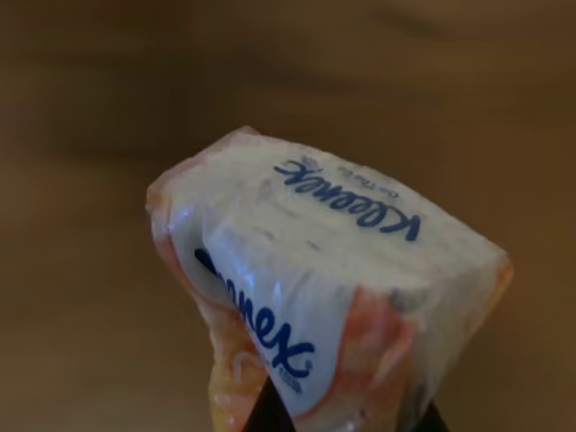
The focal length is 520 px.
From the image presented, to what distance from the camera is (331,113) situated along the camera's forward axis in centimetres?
26.6

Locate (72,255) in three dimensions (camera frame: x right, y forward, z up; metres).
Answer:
(-0.092, 0.230, -0.017)

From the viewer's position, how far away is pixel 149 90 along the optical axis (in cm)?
24.8

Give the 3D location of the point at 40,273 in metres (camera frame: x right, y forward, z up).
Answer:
(-0.103, 0.226, -0.024)

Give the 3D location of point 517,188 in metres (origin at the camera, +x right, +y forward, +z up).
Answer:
(0.131, 0.284, 0.015)

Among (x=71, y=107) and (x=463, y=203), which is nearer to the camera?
(x=71, y=107)

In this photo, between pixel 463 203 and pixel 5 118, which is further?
pixel 463 203

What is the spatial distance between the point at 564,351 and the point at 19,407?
0.267m

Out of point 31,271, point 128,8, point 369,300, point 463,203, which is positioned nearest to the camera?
point 369,300

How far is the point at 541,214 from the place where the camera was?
0.285 meters

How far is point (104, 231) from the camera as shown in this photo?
234mm

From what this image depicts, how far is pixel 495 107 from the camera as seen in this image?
11.38 inches

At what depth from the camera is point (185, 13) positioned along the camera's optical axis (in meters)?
0.257

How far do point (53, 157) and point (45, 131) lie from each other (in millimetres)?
12

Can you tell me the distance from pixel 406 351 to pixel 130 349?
0.189 metres

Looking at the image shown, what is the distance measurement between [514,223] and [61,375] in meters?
0.236

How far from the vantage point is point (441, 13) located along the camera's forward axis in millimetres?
290

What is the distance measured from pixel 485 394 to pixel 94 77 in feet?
0.809

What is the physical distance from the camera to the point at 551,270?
280 millimetres

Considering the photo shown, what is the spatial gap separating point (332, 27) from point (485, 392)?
0.208 meters

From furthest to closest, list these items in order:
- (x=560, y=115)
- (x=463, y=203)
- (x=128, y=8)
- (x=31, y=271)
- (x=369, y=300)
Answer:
(x=560, y=115) > (x=463, y=203) > (x=128, y=8) > (x=31, y=271) > (x=369, y=300)

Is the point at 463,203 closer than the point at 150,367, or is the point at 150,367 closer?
the point at 150,367

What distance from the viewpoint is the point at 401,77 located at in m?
0.278
